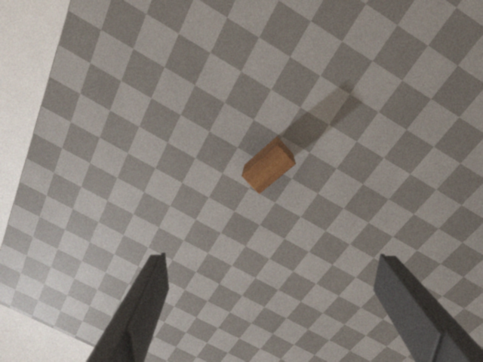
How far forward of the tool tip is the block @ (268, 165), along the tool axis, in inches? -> Approx. 6.1 inches.
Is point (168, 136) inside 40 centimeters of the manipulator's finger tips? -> Yes
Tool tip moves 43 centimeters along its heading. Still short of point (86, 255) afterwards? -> No
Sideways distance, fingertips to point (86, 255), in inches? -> Estimate: 7.7 inches left.
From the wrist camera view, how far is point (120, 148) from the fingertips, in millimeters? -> Roughly 241 millimeters.
